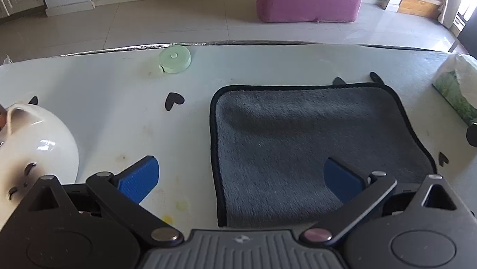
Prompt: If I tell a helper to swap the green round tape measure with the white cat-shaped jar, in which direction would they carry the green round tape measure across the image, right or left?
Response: left

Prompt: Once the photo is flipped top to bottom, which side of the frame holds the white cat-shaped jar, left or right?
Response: left

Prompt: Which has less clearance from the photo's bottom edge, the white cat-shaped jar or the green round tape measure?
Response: the white cat-shaped jar

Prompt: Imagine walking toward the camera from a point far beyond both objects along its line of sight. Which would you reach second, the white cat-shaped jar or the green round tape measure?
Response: the white cat-shaped jar

